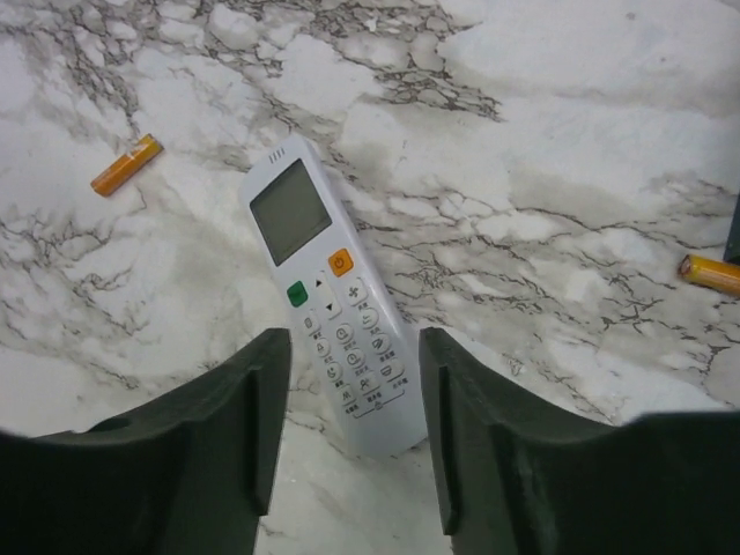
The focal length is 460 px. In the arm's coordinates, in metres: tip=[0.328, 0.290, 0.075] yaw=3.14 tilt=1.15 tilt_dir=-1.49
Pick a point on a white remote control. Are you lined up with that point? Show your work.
White remote control: at (342, 309)
Where the gripper would land if lowered vertically: (375, 352)
Gap right in the picture ≈ -0.015 m
Gap up in the picture ≈ 0.019 m
Picture right, in the arm's axes = (cos(yaw), sin(yaw)) = (cos(3.14), sin(3.14)) = (-1.000, 0.002)
Picture up, in the arm's axes = (-sin(yaw), cos(yaw)) = (-0.002, -1.000)
Move = gap right × picture right + gap up × picture up = -0.015 × (-1.000, 0.002) + 0.019 × (-0.002, -1.000) = (0.015, -0.019) m
Goal = tip + move = (0.328, 0.290) + (0.015, -0.019) = (0.343, 0.271) m
Length of the move = √(0.015² + (-0.019)²) = 0.024 m
Lined up (within 0.02 m)? 0.024 ≥ 0.02, so no
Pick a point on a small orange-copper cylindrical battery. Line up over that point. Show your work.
Small orange-copper cylindrical battery: at (147, 147)
Where the gripper would land if lowered vertically: (375, 352)
Gap right in the picture ≈ -0.127 m
Gap up in the picture ≈ 0.115 m
Picture right, in the arm's axes = (cos(yaw), sin(yaw)) = (cos(3.14), sin(3.14)) = (-1.000, 0.002)
Picture up, in the arm's axes = (-sin(yaw), cos(yaw)) = (-0.002, -1.000)
Move = gap right × picture right + gap up × picture up = -0.127 × (-1.000, 0.002) + 0.115 × (-0.002, -1.000) = (0.127, -0.115) m
Goal = tip + move = (0.328, 0.290) + (0.127, -0.115) = (0.455, 0.175) m
Length of the move = √(0.127² + (-0.115)²) = 0.171 m
Lined up before moving (within 0.02 m)? 0.171 ≥ 0.02, so no
